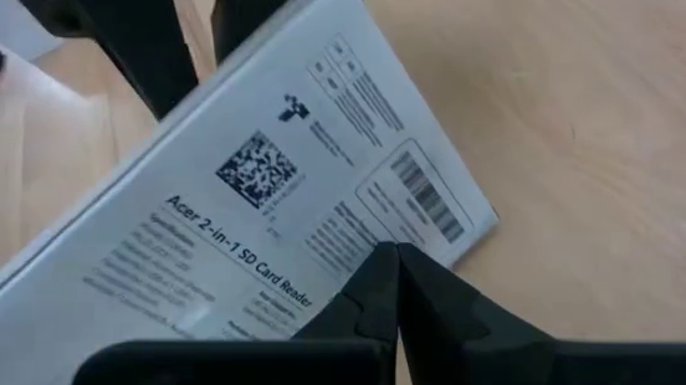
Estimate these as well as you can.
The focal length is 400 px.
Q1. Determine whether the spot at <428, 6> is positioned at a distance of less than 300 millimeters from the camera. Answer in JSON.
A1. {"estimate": true}

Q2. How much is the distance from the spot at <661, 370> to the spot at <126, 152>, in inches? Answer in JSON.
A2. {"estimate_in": 9.2}

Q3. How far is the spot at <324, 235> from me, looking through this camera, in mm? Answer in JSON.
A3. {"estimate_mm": 97}

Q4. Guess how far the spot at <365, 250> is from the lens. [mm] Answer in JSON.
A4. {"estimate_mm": 105}

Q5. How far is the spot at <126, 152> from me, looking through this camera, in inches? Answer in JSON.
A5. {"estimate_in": 8.5}

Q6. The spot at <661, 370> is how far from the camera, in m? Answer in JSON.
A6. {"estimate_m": 0.034}

